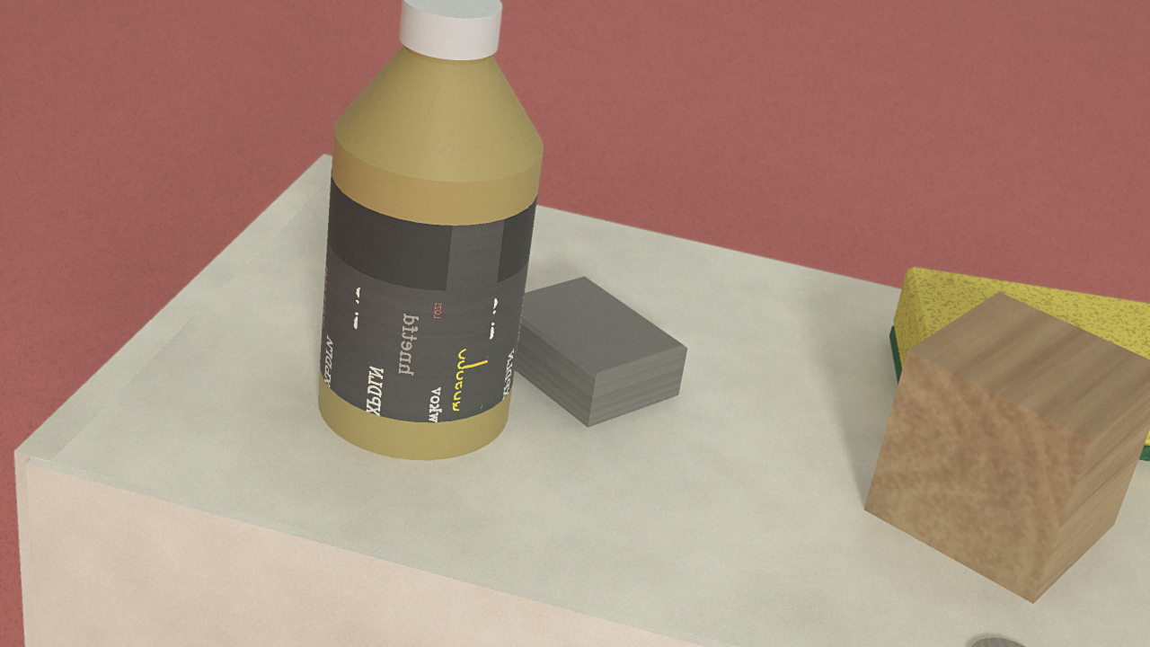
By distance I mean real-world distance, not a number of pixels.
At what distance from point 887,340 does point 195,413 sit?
27.3 cm

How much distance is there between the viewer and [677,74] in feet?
7.230

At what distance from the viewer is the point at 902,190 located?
1957mm

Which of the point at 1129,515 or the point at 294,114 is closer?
the point at 1129,515

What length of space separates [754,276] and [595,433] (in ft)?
0.485

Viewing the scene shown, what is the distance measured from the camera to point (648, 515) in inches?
20.03

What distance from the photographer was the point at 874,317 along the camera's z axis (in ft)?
2.118

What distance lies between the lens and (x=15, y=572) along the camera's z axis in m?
1.146

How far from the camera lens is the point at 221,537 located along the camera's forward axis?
19.06 inches

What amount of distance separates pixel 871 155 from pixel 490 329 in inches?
63.23

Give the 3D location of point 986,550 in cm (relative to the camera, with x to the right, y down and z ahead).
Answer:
(13.0, 7.2, 50.0)

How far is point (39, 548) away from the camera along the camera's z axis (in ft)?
1.658

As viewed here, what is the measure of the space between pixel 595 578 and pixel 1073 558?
15.9 centimetres

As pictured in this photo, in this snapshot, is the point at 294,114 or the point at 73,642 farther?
the point at 294,114

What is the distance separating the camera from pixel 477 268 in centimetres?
48.7

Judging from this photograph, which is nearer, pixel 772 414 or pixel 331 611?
pixel 331 611

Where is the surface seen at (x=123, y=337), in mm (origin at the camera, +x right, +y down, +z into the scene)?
(-409, 13, 1436)

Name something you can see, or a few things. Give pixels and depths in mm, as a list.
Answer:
- cube [1012,442]: 482 mm
- block [595,352]: 548 mm
